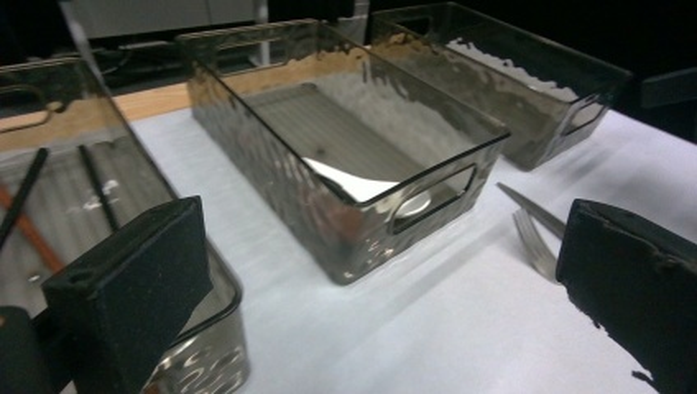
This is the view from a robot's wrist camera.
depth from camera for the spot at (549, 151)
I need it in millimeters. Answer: ~356 millimeters.
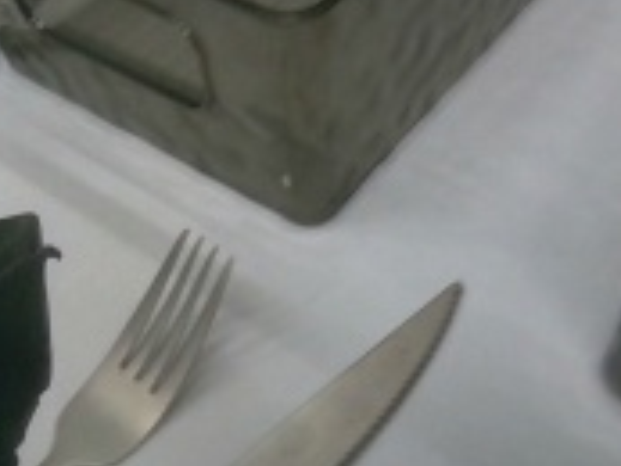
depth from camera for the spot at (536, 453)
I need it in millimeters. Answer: ~185 millimeters.
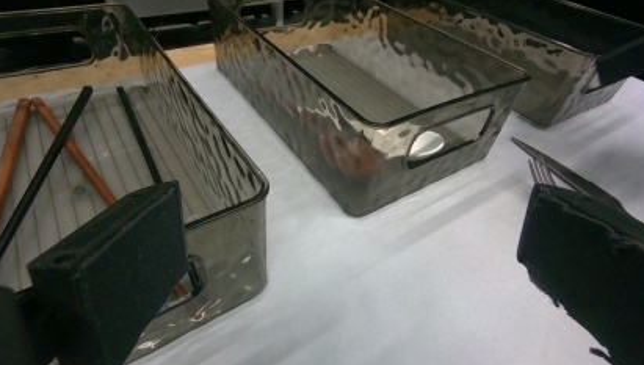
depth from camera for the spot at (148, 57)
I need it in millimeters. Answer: ~264 millimeters.
